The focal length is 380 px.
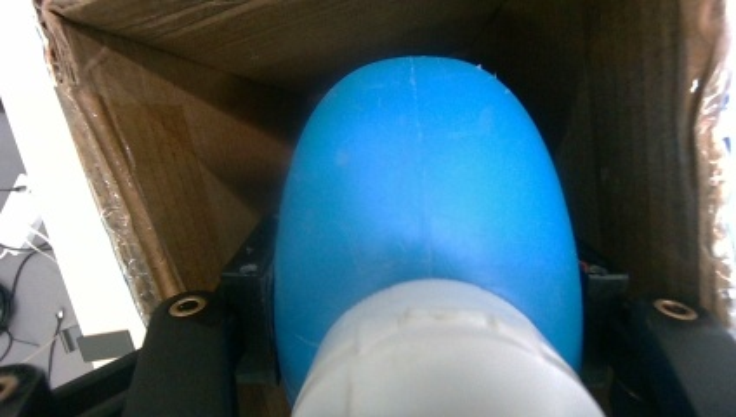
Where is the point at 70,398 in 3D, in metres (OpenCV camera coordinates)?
(-0.050, 0.032, 0.063)

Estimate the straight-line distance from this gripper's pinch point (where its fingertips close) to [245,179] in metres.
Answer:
0.050

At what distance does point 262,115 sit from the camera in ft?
0.459

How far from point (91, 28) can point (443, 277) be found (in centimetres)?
7.8

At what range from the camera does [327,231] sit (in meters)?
0.073

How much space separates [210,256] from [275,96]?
93mm

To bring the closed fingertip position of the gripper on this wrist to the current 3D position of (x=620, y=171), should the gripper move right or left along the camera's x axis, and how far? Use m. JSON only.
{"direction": "right", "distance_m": 0.045}

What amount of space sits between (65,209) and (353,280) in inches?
11.91

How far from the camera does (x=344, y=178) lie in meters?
0.074

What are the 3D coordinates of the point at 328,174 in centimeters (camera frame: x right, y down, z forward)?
(-0.8, -0.7, 7.5)

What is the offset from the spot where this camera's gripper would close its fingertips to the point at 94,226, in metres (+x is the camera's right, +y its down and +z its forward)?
(-0.212, 0.007, 0.164)

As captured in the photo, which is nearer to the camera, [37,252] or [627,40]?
[627,40]

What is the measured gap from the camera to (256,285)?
0.073 metres

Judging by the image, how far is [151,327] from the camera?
62 millimetres

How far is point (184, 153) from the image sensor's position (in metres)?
0.091

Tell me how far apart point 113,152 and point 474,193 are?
6.8cm

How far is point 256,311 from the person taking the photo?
0.245 feet

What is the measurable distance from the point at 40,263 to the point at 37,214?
14.2 cm

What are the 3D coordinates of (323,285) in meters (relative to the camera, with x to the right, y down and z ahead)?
(-0.008, 0.015, 0.072)

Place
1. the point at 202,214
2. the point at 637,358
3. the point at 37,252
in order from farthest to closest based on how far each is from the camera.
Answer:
the point at 37,252 → the point at 202,214 → the point at 637,358

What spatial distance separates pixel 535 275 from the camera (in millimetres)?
71

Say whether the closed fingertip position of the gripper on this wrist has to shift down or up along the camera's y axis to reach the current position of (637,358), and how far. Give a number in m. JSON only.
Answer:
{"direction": "down", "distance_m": 0.019}

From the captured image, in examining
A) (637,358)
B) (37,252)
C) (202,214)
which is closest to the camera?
(637,358)

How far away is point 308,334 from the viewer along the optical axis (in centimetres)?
7.3

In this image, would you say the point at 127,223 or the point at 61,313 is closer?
the point at 127,223

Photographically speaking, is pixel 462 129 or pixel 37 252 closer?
pixel 462 129
